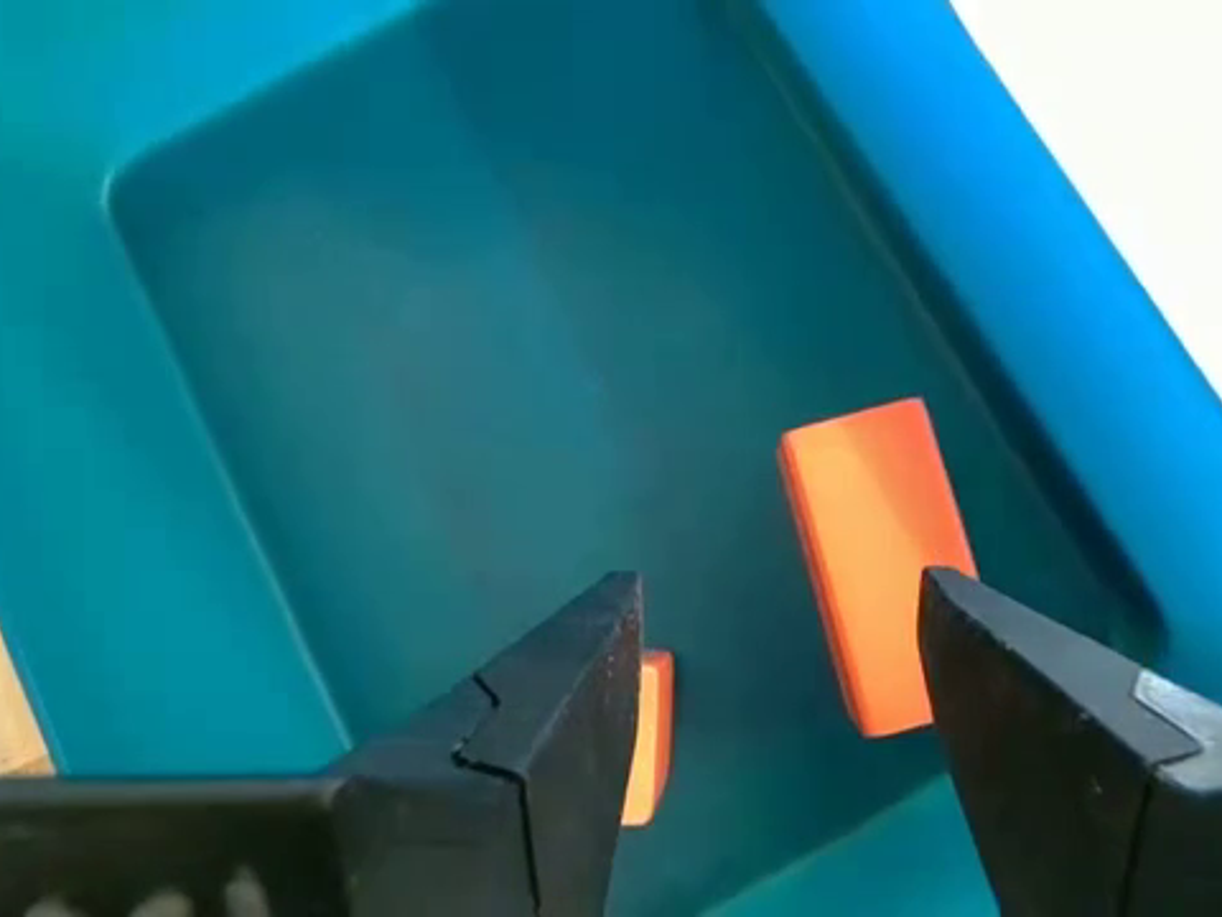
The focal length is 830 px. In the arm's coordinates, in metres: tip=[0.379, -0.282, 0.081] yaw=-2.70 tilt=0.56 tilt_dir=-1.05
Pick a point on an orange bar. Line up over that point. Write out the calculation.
Orange bar: at (869, 554)
Spot straight below the gripper: (770, 614)
Gap right in the picture ~ 0.018 m
Gap up in the picture ~ 0.010 m
Picture right, in the arm's axes = (cos(yaw), sin(yaw)) = (cos(-2.70), sin(-2.70)) = (-0.904, -0.427)
Picture up, in the arm's axes = (-sin(yaw), cos(yaw)) = (0.427, -0.904)
Move = gap right * picture right + gap up * picture up = 0.018 * (-0.904, -0.427) + 0.010 * (0.427, -0.904) = (-0.012, -0.017) m
Target = tip + move = (0.379, -0.282) + (-0.012, -0.017) = (0.367, -0.299) m
Length of the move = sqrt((-0.012)**2 + (-0.017)**2) = 0.021 m
Lined up before moving (within 0.02 m)? 0.021 >= 0.02, so no
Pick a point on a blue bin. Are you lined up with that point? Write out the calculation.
Blue bin: at (339, 385)
Spot straight below the gripper: (770, 614)
Gap right in the picture ~ -0.105 m
Gap up in the picture ~ 0.054 m
Picture right, in the arm's axes = (cos(yaw), sin(yaw)) = (cos(-2.70), sin(-2.70)) = (-0.904, -0.427)
Picture up, in the arm's axes = (-sin(yaw), cos(yaw)) = (0.427, -0.904)
Move = gap right * picture right + gap up * picture up = -0.105 * (-0.904, -0.427) + 0.054 * (0.427, -0.904) = (0.118, -0.004) m
Target = tip + move = (0.379, -0.282) + (0.118, -0.004) = (0.497, -0.286) m
Length of the move = sqrt(0.118**2 + (-0.004)**2) = 0.118 m
Lined up (within 0.02 m)? 0.118 >= 0.02, so no
